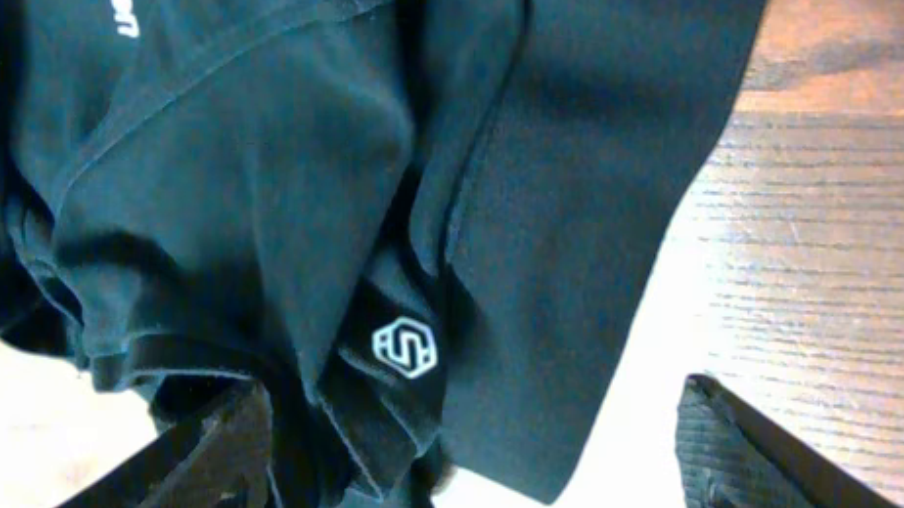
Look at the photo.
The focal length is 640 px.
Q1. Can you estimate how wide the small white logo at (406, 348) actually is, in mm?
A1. 15 mm.

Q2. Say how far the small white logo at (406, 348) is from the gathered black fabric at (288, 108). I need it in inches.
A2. 3.0 in.

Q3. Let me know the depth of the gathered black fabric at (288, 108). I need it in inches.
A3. 7.3 in.

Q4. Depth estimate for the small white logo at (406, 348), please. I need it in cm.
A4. 17.8 cm.

